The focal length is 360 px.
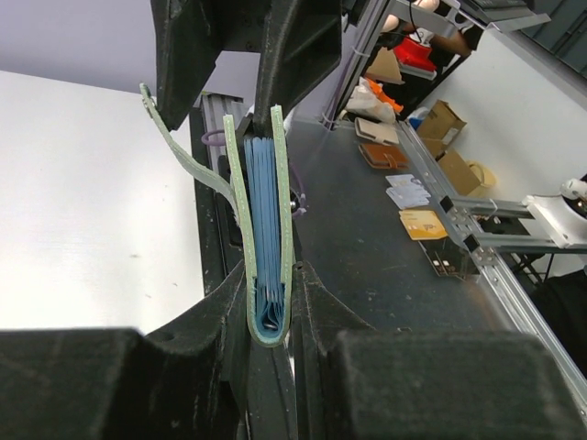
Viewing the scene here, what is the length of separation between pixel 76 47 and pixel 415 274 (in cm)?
72.9

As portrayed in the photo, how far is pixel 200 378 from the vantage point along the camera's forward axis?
2.06 inches

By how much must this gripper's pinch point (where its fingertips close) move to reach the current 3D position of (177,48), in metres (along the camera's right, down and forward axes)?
(-0.050, -0.103, 0.021)

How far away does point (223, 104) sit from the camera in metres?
0.774

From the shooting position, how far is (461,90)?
270.9 centimetres

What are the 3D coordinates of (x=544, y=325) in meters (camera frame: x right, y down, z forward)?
(0.466, 0.190, 0.665)

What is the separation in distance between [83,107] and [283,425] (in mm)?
602

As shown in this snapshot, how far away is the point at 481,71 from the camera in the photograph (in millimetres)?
2536

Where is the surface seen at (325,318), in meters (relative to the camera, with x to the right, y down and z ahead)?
(0.007, 0.022, 0.085)

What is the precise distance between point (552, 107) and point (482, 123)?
48.0 cm

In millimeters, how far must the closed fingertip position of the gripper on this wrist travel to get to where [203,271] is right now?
371

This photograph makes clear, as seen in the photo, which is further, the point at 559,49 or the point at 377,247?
the point at 559,49

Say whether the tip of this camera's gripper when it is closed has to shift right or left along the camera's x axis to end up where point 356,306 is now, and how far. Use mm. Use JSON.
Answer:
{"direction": "right", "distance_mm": 98}

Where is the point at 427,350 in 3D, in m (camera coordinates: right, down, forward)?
(0.012, 0.012, 0.033)

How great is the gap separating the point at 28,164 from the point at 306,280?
55.7 cm

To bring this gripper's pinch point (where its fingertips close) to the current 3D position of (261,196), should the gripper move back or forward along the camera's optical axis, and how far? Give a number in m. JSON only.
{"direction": "back", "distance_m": 0.029}

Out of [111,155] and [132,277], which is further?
[111,155]

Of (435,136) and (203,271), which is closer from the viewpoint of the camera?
(203,271)

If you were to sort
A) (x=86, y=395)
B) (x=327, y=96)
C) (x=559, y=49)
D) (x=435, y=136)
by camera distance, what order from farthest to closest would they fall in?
(x=435, y=136), (x=559, y=49), (x=327, y=96), (x=86, y=395)

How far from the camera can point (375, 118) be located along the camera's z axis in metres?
0.934

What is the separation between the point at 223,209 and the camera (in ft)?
1.917

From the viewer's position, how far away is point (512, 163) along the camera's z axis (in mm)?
2333

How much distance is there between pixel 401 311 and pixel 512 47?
8.261ft

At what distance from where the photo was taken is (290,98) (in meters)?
0.180

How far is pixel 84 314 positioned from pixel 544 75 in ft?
8.708

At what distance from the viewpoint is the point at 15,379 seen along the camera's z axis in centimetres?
3.1

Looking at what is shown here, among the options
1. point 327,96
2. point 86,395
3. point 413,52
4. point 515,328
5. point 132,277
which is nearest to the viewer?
point 86,395
